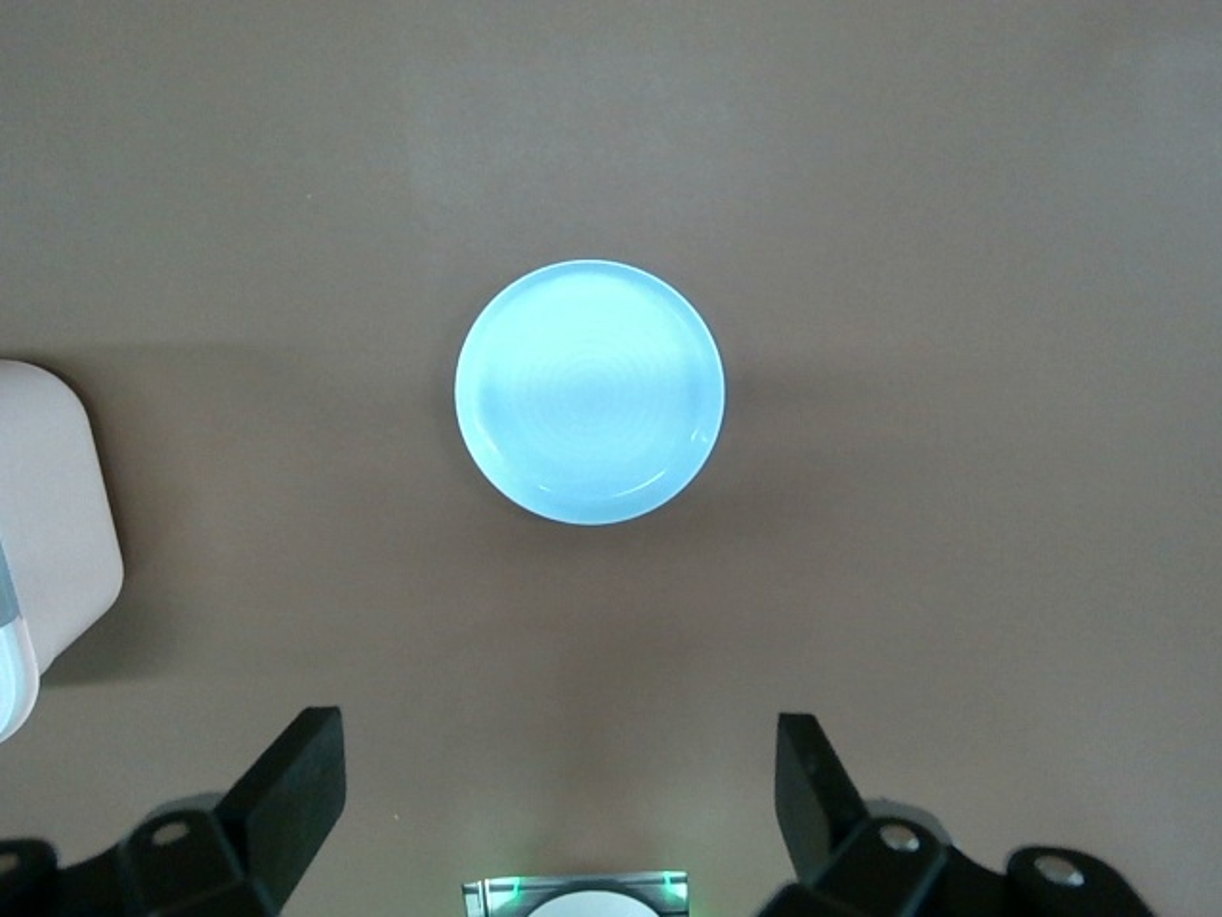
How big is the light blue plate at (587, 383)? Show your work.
Actual size ~ 18.4 cm
Opposite edges: (455, 392), (722, 392)
Size in pixels = 722 - 455 = 267 px
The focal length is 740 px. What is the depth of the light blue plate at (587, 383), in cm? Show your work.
Distance from the camera = focal length * actual size / size in pixels = 740 * 18.4 / 267 = 51.0 cm
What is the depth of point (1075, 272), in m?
0.509
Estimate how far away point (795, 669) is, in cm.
59.2
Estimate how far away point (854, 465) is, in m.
0.544
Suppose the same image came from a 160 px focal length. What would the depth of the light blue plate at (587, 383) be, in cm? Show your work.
Distance from the camera = focal length * actual size / size in pixels = 160 * 18.4 / 267 = 11.0 cm
